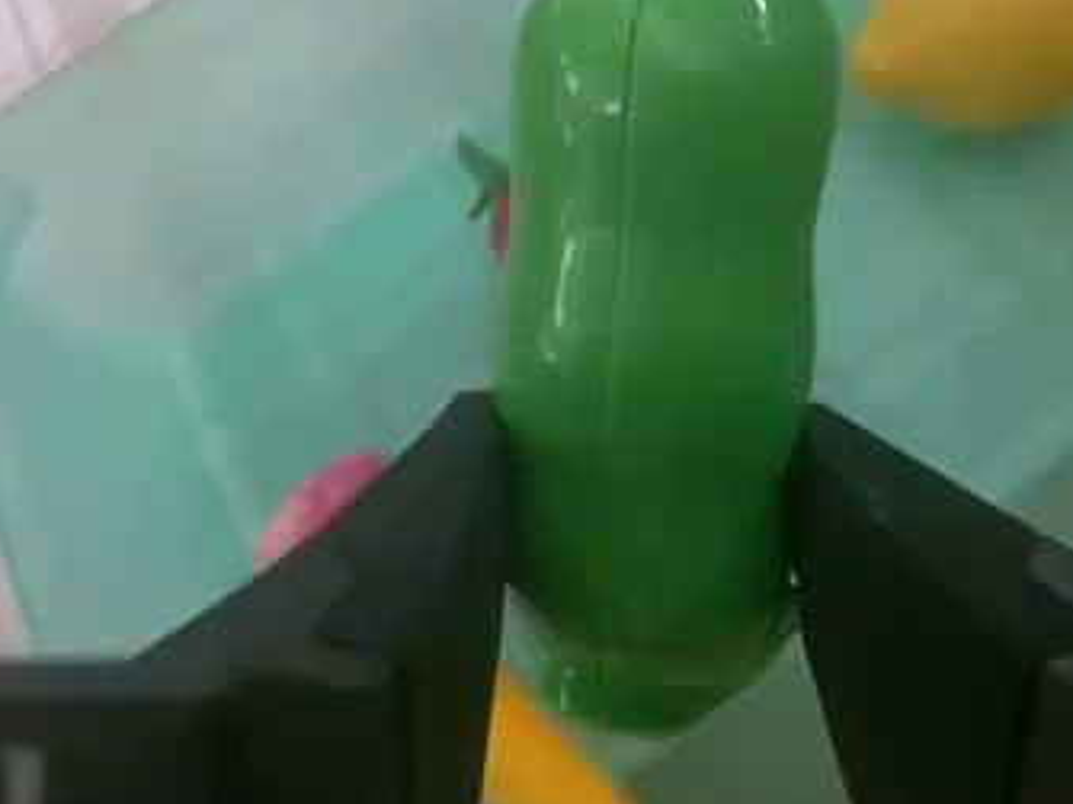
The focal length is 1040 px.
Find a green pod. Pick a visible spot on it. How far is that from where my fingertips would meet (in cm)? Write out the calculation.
Where the fingertips would meet: at (656, 458), depth ≈ 10.9 cm
Green pod: at (677, 43), depth ≈ 9.0 cm
Ahead = object depth - fingertip depth = 9.0 - 10.9 = -1.9 cm
Right of the fingertips ≈ 0.0 cm
Down from the fingertips ≈ -3.9 cm
Distance = √(ahead² + right² + down²) = √((-1.9)² + 0.0² + (-3.9)²) = 4.3 cm
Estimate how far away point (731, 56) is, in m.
0.091
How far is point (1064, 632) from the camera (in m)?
0.060
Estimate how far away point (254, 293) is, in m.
0.235
